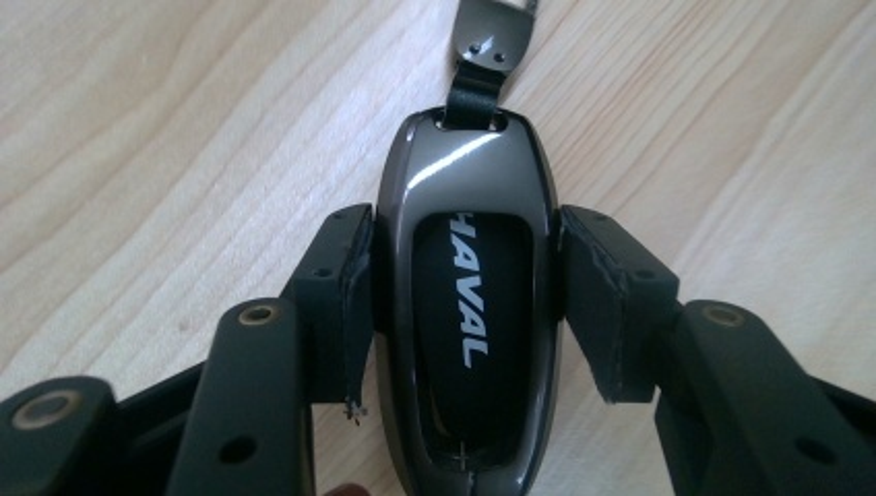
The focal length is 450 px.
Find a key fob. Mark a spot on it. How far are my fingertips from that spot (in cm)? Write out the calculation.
Where the fingertips would meet: pixel (458, 228), depth ≈ 10.8 cm
Key fob: pixel (465, 317), depth ≈ 9.0 cm
Ahead = object depth - fingertip depth = 9.0 - 10.8 = -1.8 cm
Right of the fingertips ≈ 0.1 cm
Down from the fingertips ≈ 1.8 cm
Distance = √(ahead² + right² + down²) = √((-1.8)² + 0.1² + 1.8²) = 2.5 cm
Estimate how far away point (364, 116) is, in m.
0.123
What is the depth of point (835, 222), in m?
0.137
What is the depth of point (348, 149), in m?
0.121
